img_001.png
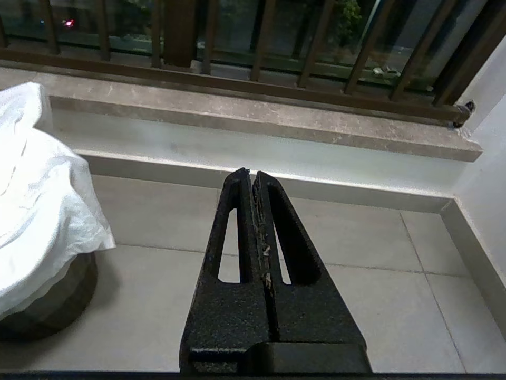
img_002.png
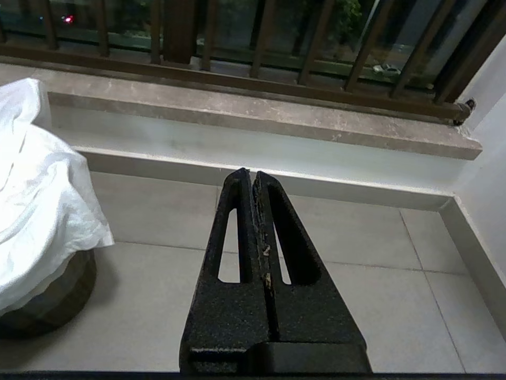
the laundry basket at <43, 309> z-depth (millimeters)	581
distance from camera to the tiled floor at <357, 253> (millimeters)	1002
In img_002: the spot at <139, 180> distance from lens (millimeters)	1025
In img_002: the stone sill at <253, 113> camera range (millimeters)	882
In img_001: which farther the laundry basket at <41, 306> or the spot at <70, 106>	spot at <70, 106>
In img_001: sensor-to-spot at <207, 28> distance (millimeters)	808
